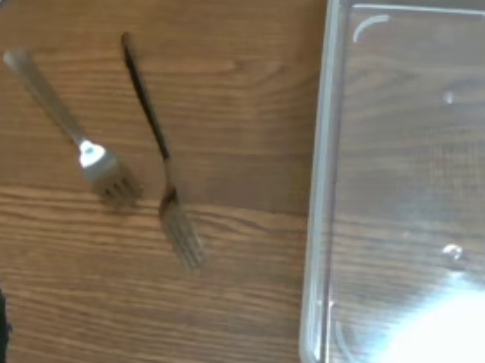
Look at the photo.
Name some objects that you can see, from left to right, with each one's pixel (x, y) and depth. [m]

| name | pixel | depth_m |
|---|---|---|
| silver fork | [108, 176] | 0.393 |
| silver fork | [176, 223] | 0.376 |

